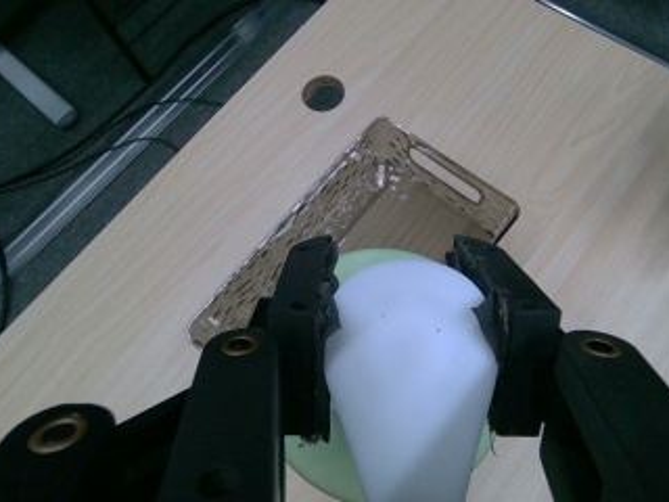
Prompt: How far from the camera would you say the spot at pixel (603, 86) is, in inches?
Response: 19.3 in

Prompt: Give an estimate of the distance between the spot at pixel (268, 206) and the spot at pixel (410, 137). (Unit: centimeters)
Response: 17.2 cm

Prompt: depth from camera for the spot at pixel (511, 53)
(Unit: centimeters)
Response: 51.6 cm

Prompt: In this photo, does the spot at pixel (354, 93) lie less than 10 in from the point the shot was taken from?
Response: no

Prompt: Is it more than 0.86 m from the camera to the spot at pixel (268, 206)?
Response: no

